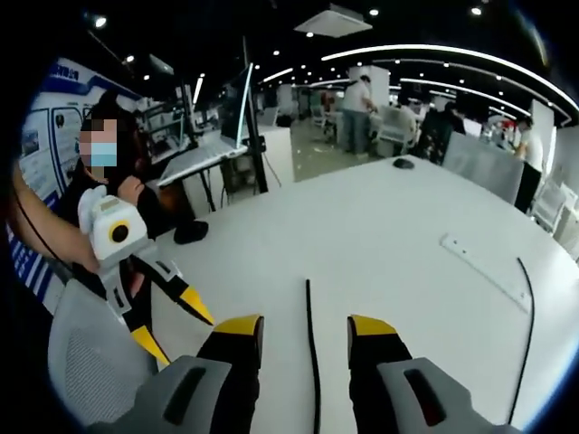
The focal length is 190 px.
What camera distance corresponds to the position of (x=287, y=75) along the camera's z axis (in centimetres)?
418.1

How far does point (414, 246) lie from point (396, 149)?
9.013 feet

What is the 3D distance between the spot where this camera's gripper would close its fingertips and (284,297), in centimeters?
16.3

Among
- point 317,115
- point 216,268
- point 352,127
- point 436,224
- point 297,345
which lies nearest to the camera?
point 297,345

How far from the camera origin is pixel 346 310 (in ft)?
0.822

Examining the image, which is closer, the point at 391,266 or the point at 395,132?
the point at 391,266

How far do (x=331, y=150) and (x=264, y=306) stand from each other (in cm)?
363.0

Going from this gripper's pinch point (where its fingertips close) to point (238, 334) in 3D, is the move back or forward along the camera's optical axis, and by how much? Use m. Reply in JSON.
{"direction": "back", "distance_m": 0.049}

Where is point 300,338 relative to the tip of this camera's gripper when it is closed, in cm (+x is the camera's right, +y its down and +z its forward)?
(0.0, 8.9, 9.7)

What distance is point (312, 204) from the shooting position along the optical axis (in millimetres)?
496

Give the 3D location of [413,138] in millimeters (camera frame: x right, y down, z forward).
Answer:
(1722, -1278, 2249)

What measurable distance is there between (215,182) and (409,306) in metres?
1.853

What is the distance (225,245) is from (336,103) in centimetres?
546.9

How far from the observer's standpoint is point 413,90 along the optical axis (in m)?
2.143

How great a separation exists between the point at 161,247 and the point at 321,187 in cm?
48.8

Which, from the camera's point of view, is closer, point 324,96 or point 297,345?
point 297,345

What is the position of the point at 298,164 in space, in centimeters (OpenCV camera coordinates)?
(2.0, -97.7, 297.1)

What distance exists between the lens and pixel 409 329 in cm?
20.7

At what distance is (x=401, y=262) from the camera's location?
0.311 meters

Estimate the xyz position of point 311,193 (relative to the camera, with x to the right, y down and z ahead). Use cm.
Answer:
(4.0, -8.9, 54.8)

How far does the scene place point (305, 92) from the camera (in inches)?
179.87

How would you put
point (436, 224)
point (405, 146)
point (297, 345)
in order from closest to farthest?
point (297, 345) → point (436, 224) → point (405, 146)

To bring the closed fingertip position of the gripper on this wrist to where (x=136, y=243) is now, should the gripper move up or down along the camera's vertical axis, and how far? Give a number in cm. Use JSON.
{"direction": "up", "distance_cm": 4.0}

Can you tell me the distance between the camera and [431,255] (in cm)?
31.2

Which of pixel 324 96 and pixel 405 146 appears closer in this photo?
pixel 405 146

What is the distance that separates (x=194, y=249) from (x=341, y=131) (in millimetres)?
3564

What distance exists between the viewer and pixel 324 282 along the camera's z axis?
297 millimetres
